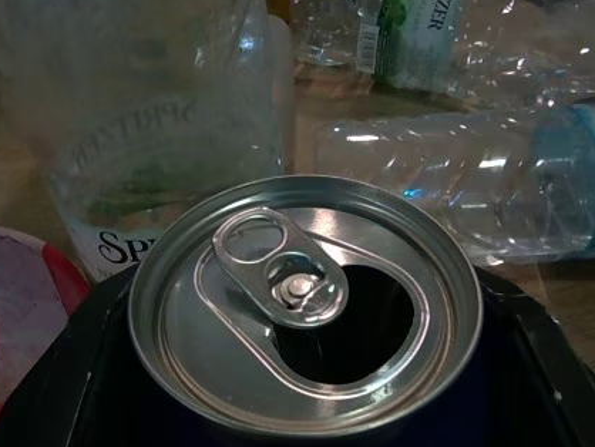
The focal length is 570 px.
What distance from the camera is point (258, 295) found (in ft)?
0.253

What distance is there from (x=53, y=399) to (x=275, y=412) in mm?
26

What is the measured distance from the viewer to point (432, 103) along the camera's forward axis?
29.5cm

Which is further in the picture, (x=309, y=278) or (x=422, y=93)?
(x=422, y=93)

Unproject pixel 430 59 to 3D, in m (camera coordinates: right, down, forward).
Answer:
(0.066, -0.082, 0.288)

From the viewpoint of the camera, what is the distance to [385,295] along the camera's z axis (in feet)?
0.264

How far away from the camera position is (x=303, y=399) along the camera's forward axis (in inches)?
2.68

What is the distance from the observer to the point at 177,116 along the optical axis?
0.414 feet

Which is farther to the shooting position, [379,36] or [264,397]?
[379,36]

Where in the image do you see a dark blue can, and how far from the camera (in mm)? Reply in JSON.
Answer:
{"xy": [305, 339], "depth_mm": 77}

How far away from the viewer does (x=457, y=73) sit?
284mm

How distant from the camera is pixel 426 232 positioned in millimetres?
86

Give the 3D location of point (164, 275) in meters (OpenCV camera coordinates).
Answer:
(-0.019, 0.008, 0.082)

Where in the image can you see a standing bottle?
(120, 41)

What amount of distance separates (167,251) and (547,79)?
0.243 m

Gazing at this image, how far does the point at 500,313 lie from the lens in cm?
7.8

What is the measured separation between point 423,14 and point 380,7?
0.89 inches

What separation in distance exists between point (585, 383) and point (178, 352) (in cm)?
4.9

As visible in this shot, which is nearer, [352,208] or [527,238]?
[352,208]
